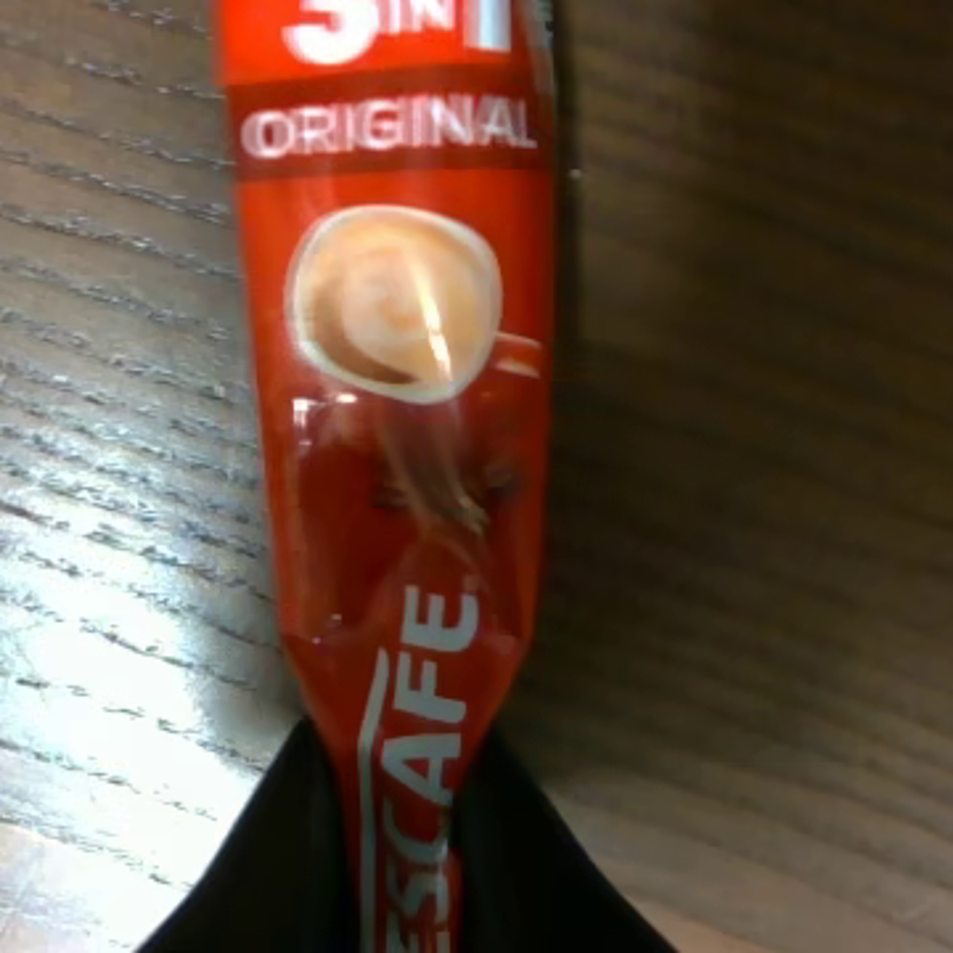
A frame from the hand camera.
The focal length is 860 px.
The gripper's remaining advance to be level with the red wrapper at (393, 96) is 5mm.
